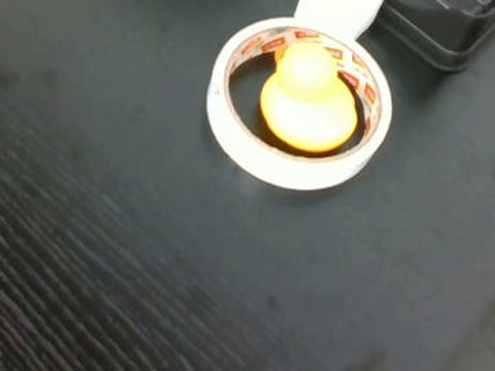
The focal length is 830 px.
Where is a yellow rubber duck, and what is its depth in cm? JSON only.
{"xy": [308, 109], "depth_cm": 41.0}
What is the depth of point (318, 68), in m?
0.401
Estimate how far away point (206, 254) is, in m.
0.383
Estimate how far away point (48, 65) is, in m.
0.415
